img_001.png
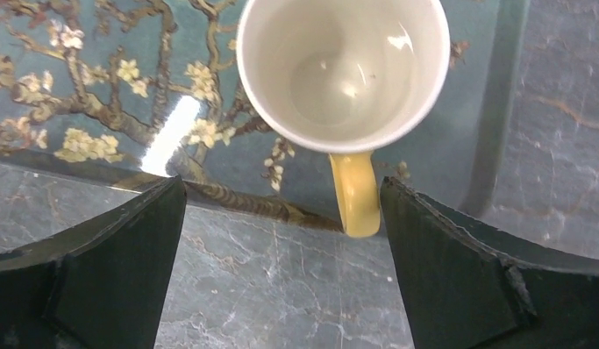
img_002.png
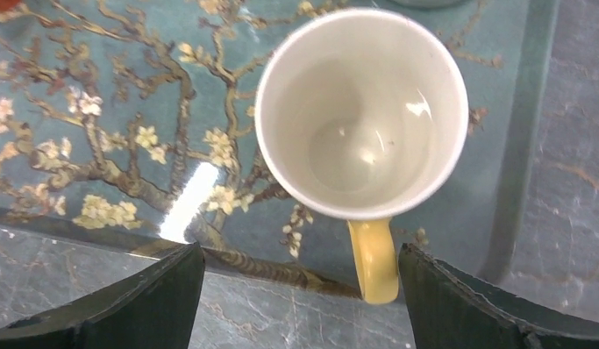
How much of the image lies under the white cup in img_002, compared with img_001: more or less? less
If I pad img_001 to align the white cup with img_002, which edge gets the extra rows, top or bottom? top
